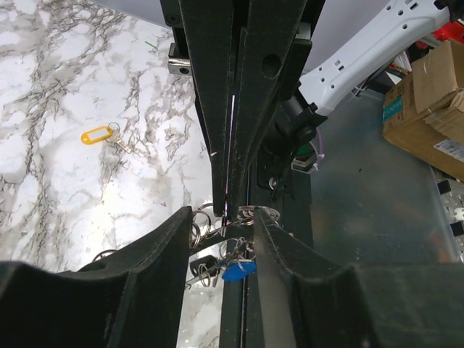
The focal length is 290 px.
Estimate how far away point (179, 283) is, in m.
0.118
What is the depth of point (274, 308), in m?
0.082
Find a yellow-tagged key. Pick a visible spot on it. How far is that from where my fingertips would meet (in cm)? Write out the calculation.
Where the fingertips would meet: pixel (221, 213), depth ≈ 14.9 cm
Yellow-tagged key: pixel (100, 133), depth ≈ 45.9 cm
Forward = object depth - fingertip depth = 45.9 - 14.9 = 31.0 cm
Right of the fingertips ≈ -21.1 cm
Down from the fingertips ≈ -9.0 cm
Distance = √(forward² + right² + down²) = √(31.0² + (-21.1)² + (-9.0)²) = 38.6 cm
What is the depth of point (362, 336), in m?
0.035
